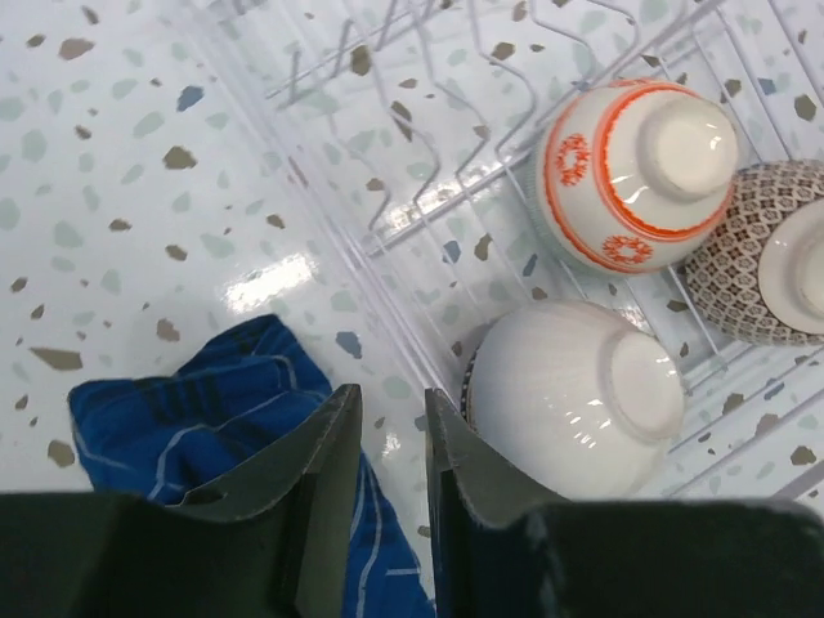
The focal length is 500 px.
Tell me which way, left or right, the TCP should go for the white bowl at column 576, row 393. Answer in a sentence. With the gripper as reference, the white bowl at column 576, row 393 sits to the right.
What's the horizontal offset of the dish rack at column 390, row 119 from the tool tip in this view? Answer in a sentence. The left-right offset of the dish rack at column 390, row 119 with respect to the end effector is 0.9 cm to the left.
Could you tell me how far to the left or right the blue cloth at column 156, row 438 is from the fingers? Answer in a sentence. I need to move sideways to line up with the blue cloth at column 156, row 438, and the move is 10.7 cm to the left.
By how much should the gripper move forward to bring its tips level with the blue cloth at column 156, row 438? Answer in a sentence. Along the tool axis, the blue cloth at column 156, row 438 sits beyond the tool tip by 2.5 cm.
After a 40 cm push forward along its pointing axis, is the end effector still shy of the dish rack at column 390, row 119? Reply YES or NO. NO
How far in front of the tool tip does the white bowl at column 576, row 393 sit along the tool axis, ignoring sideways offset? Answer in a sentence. The fingertips would draw even with the white bowl at column 576, row 393 after a forward move of 4.6 cm.
